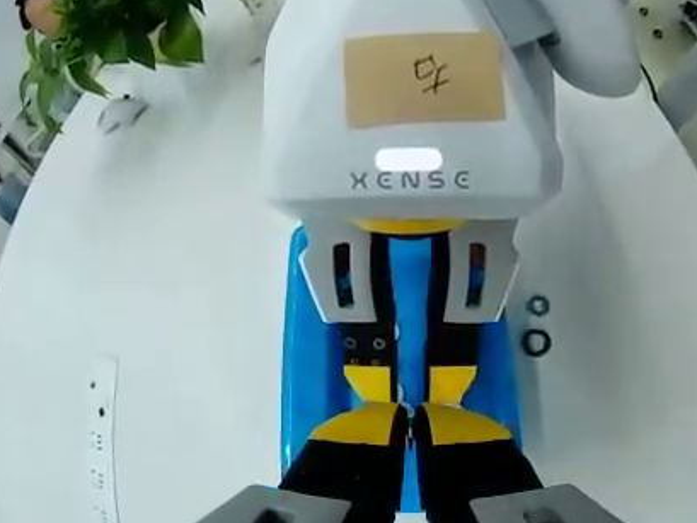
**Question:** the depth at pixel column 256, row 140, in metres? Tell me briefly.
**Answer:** Seen from the camera, pixel column 256, row 140 lies at a depth of 0.367 metres.

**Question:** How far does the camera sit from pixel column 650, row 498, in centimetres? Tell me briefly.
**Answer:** Seen from the camera, pixel column 650, row 498 lies at a depth of 13.0 centimetres.

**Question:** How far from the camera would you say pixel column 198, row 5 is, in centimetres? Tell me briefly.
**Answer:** The camera sees pixel column 198, row 5 at a depth of 34.8 centimetres.

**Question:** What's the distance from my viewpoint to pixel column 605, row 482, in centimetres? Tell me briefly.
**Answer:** From where the picture was taken, pixel column 605, row 482 is about 14.9 centimetres away.

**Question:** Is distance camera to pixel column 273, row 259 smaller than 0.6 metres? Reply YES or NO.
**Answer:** YES

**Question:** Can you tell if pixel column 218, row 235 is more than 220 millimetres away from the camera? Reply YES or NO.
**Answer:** YES

